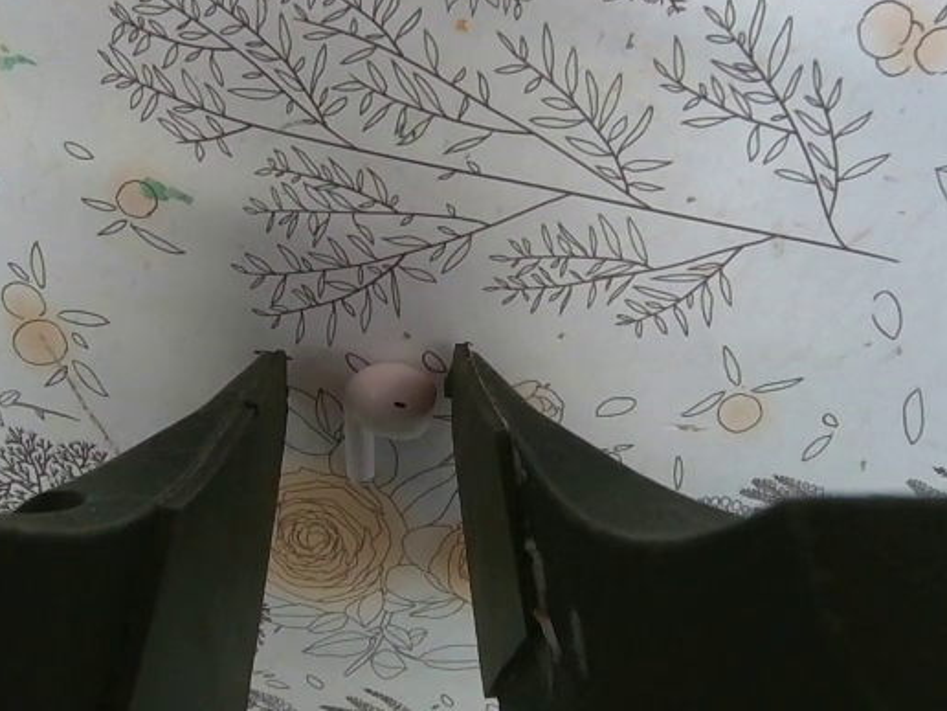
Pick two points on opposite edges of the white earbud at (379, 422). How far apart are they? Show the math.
Real size ≈ 1.8 cm
Edge pixels: (345, 422), (426, 422)
Apparent size = 426 - 345 = 81 px
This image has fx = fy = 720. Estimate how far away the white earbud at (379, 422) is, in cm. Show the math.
Distance from the camera = focal length × real size / apparent size = 720 × 1.8 / 81 = 16.0 cm
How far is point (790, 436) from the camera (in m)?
0.151
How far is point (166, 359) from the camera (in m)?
0.157
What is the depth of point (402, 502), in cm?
16.5
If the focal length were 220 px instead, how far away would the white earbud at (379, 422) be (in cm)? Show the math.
Distance from the camera = focal length × real size / apparent size = 220 × 1.8 / 81 = 4.9 cm
